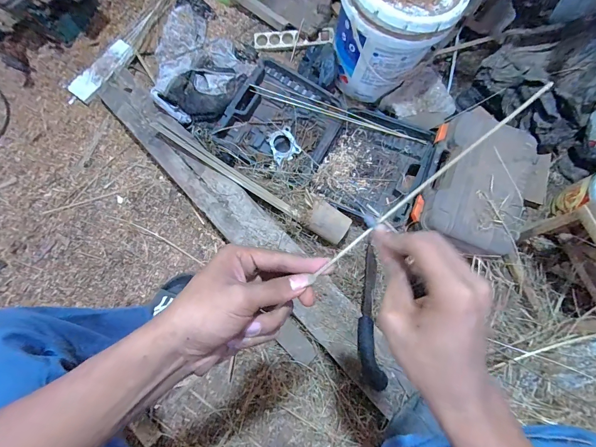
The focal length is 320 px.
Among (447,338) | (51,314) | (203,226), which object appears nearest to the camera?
(447,338)

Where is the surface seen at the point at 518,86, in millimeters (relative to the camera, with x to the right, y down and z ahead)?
(639, -398, 916)

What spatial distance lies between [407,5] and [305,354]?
2.728 feet

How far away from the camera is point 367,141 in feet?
3.037

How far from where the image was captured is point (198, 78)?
0.914 meters

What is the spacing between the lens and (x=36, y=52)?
39.58 inches

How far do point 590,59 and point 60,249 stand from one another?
154.0cm

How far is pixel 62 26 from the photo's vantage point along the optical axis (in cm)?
97.2

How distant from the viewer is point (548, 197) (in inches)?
37.53

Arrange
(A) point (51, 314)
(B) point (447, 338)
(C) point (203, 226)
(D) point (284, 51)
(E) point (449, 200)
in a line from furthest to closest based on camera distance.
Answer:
(D) point (284, 51), (C) point (203, 226), (E) point (449, 200), (A) point (51, 314), (B) point (447, 338)

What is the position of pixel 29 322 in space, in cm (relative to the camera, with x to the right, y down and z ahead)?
(-28.2, 10.4, 33.2)

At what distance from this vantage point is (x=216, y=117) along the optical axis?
35.00 inches

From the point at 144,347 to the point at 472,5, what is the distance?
1.408 metres

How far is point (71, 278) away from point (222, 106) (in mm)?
593

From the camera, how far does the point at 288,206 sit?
832 millimetres

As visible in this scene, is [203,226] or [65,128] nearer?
[203,226]

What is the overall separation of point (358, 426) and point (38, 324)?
0.623 meters

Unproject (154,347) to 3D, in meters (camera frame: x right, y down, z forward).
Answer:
(-0.102, 0.087, 0.224)

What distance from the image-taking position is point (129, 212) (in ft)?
2.824

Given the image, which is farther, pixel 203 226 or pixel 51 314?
pixel 203 226

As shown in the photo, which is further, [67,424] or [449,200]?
[449,200]

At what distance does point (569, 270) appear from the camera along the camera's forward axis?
814 mm

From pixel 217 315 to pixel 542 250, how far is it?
0.959m
